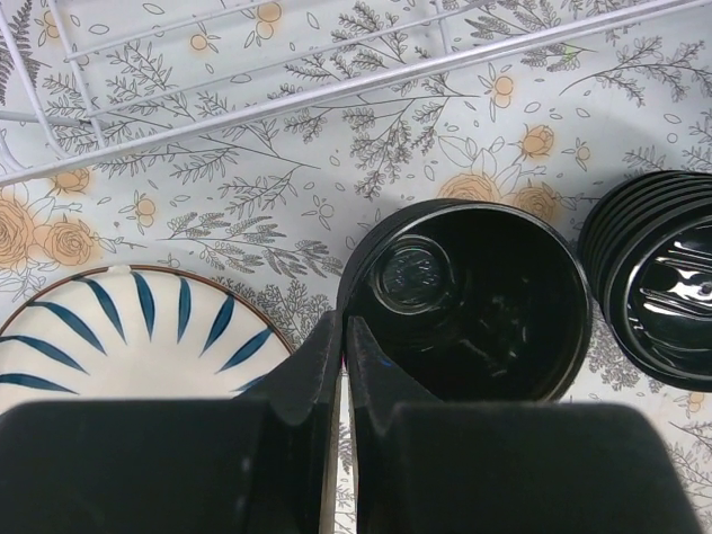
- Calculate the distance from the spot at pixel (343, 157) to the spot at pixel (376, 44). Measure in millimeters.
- about 65mm
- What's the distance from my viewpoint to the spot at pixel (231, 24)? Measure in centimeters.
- about 24.3cm
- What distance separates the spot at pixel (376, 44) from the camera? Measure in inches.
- about 9.8in
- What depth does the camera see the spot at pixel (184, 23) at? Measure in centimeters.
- about 22.7cm
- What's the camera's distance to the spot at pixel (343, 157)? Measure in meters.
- about 0.260m
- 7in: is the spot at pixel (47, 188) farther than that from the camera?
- yes
